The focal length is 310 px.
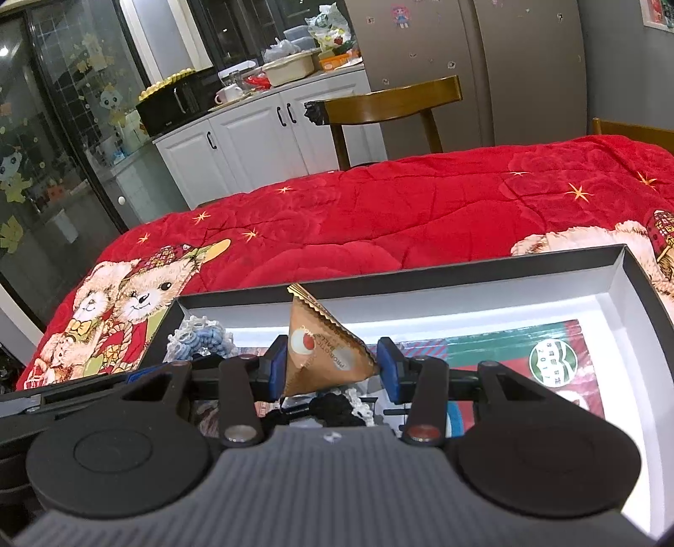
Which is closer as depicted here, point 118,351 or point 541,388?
point 541,388

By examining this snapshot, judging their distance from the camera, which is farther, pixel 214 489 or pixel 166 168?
pixel 166 168

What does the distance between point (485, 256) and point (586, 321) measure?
0.10m

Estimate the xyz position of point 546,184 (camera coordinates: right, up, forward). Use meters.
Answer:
(0.217, 0.085, 0.259)

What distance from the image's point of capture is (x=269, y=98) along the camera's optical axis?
1438 mm

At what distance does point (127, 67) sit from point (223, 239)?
7.201 feet

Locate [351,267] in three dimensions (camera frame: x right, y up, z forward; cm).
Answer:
(1.4, 0.0, 25.3)

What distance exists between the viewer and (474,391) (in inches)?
3.19

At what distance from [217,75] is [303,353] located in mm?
2111

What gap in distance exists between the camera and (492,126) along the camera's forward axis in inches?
40.73

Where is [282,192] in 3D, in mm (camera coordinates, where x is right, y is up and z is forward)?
(-65, 96, 394)

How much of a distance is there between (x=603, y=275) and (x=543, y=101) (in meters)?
1.20

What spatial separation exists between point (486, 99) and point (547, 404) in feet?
4.09

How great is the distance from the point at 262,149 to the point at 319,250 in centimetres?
154.1

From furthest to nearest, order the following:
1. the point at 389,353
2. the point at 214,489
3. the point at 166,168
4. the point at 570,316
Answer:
the point at 166,168, the point at 570,316, the point at 389,353, the point at 214,489

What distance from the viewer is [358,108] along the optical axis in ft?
2.69

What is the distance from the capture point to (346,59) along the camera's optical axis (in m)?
1.37

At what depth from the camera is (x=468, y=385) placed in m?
0.08

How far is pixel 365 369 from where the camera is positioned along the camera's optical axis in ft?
0.44

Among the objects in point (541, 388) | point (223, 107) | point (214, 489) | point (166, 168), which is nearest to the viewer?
point (214, 489)

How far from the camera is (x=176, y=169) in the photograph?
1.79 m

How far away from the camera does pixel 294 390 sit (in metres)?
0.13

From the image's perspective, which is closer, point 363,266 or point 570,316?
point 570,316
